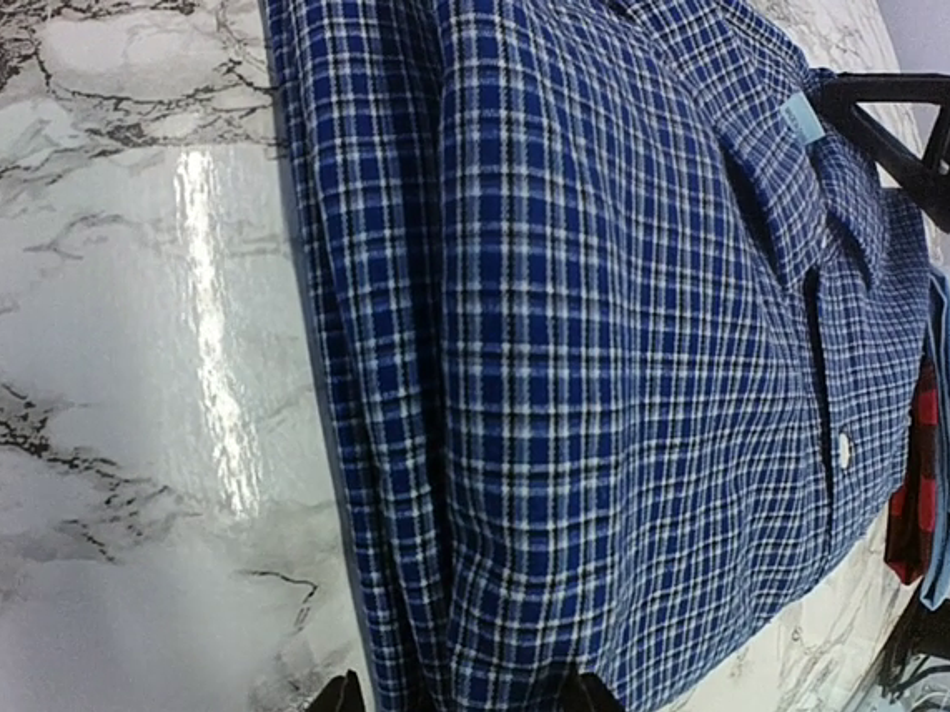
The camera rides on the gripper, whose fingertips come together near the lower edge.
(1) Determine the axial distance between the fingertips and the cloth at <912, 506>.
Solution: ~185 millimeters
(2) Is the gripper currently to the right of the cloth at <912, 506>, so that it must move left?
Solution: no
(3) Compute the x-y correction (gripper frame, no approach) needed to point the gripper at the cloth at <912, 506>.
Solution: right: 316 millimeters, down: 100 millimeters
